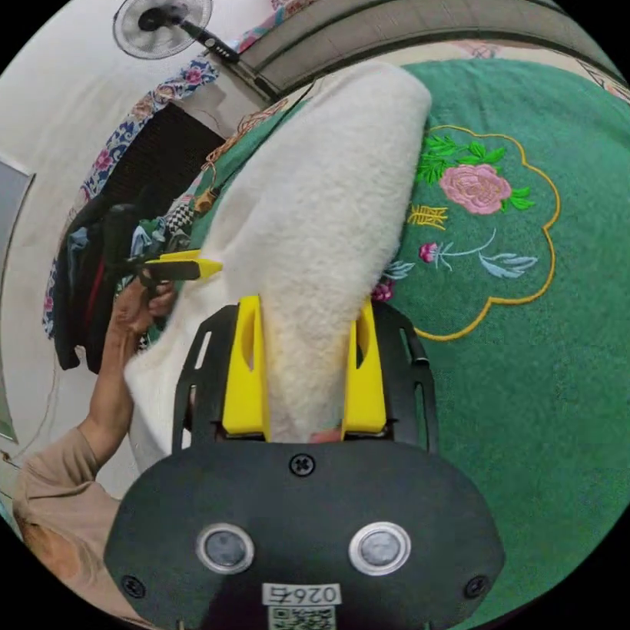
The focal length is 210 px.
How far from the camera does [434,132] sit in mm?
170

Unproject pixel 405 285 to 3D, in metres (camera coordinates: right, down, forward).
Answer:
(0.074, -0.024, 0.167)

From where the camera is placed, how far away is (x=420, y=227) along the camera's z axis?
167 millimetres

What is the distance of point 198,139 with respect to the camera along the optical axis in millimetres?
919

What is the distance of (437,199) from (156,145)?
1.45 meters

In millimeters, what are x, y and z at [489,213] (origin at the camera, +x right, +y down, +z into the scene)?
(147, -82, 132)

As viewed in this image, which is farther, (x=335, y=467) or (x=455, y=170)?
(x=455, y=170)

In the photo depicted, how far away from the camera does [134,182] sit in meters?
0.79

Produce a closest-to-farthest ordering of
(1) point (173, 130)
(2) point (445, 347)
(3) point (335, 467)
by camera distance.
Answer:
(3) point (335, 467) < (2) point (445, 347) < (1) point (173, 130)

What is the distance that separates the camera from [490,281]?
0.13m

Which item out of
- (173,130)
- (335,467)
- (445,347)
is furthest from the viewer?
(173,130)

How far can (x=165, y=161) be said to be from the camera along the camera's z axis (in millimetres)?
855

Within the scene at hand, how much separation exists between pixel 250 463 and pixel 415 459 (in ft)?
0.14

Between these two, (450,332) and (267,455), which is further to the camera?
(450,332)

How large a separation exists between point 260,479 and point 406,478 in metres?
0.04

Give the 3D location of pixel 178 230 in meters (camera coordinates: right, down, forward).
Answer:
(-0.460, -0.278, 0.603)

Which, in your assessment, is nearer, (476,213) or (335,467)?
(335,467)

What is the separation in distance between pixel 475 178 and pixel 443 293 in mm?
121

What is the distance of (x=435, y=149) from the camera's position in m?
0.17

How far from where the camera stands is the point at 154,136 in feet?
2.40

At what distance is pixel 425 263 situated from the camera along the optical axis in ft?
0.52

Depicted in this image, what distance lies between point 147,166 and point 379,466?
1.48 m

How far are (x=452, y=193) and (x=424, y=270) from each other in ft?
0.28
